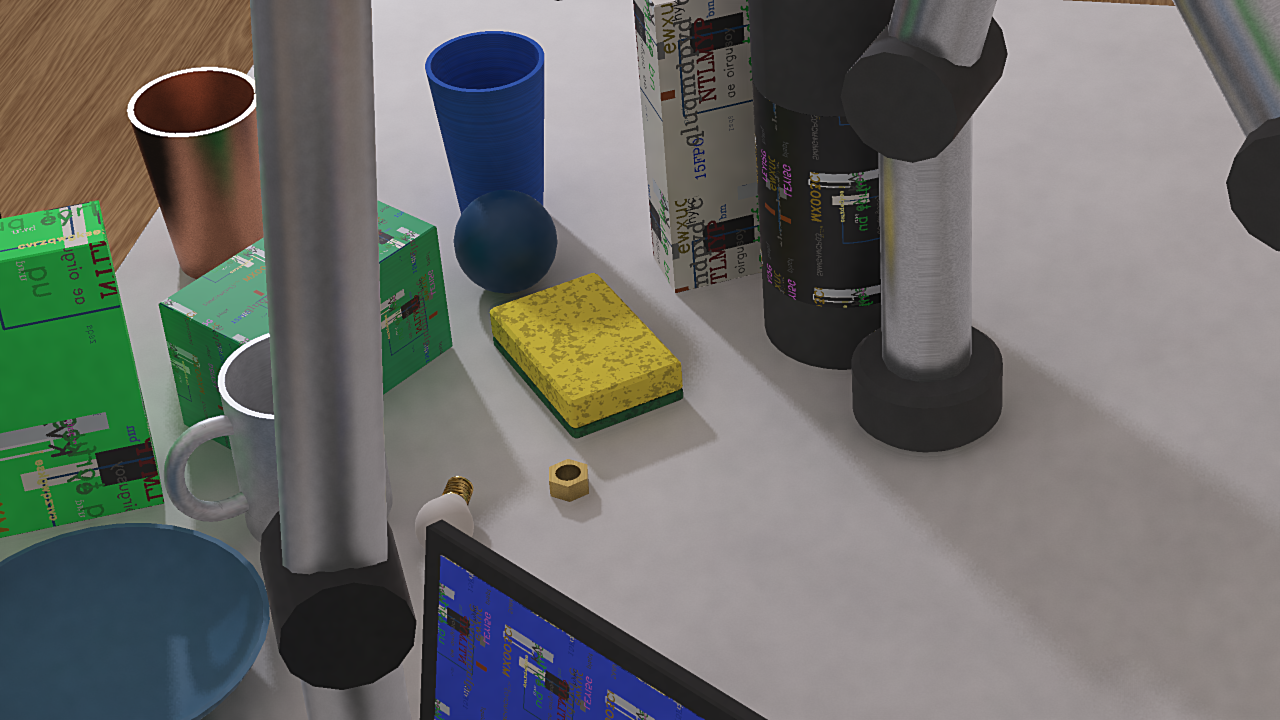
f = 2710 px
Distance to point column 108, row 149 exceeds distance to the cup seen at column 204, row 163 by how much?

2.00 m

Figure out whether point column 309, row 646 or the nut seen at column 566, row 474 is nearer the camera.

point column 309, row 646

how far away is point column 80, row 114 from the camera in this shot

3.55 m

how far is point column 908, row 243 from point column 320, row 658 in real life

0.38 m

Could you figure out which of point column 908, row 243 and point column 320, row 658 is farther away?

point column 908, row 243

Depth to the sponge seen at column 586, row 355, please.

1.40 m

